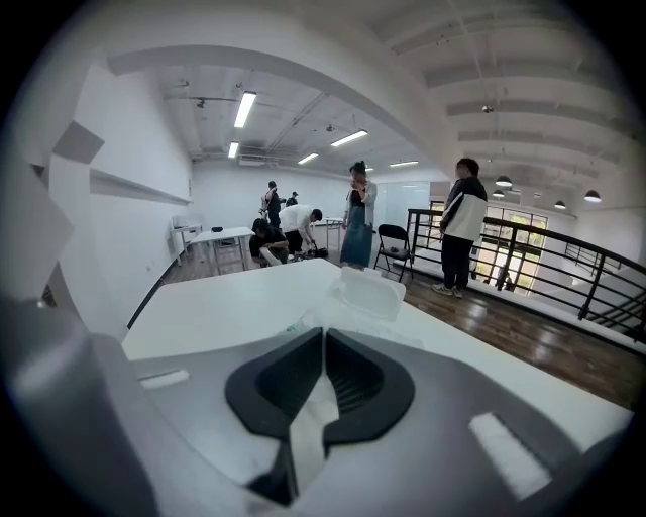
Is pixel (371, 287) nearer the camera than pixel (419, 272), or is it the reverse?
=> Pixel (371, 287)
Depth of pixel (248, 124) from the viewer?
=> 9.5 feet
what's the gap in depth from pixel (303, 289) to pixel (277, 254)
=> 5.2 feet
does pixel (324, 278) sit further than 3.7 feet away from the lens
(Y/N)
=> N
distance from camera to pixel (277, 135)?
=> 12.2 feet
How distant is pixel (371, 287) from pixel (419, 272)?
=> 8.0 feet
